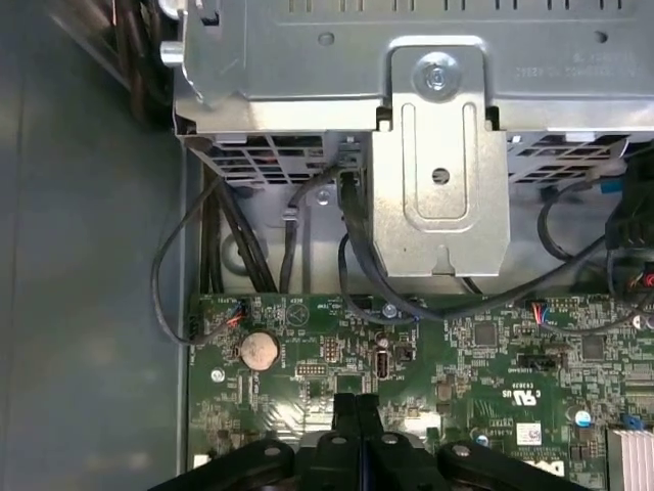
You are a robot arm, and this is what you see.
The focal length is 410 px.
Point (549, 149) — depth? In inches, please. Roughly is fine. 7 inches
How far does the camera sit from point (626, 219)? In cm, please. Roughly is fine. 17 centimetres
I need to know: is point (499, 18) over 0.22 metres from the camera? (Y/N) N
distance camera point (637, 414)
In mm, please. 215 millimetres
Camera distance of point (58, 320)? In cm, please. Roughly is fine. 12 centimetres
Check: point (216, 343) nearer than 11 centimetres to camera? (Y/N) N
